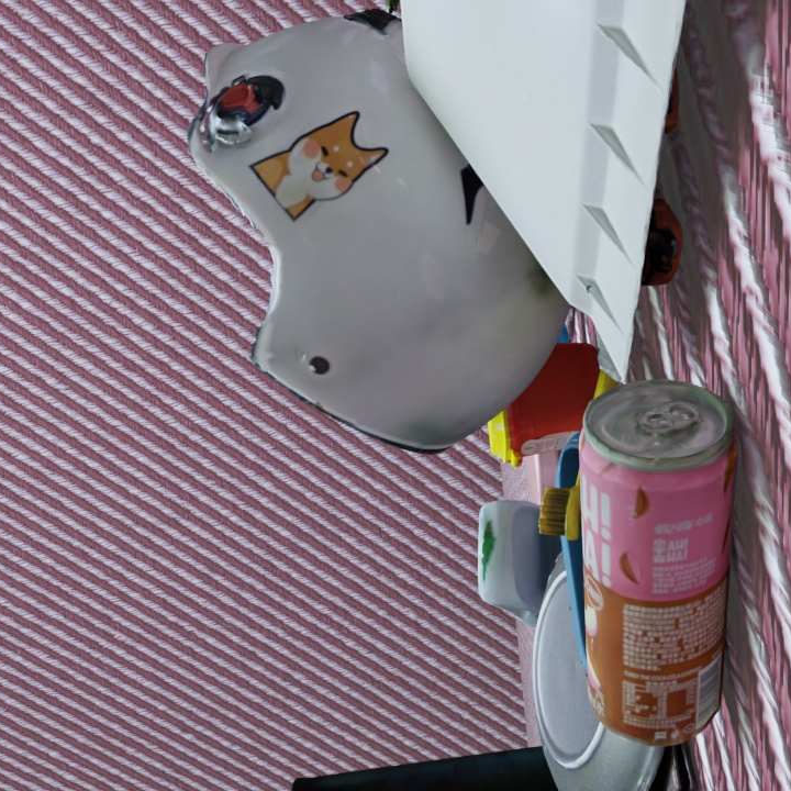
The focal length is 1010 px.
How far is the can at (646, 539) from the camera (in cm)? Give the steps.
Edges: (655, 379), (655, 745)
True size ≈ 14.4 cm
Apparent size = 745 - 379 = 366 px
Distance = focal length × true size / apparent size = 1010 × 14.4 / 366 = 39.7 cm
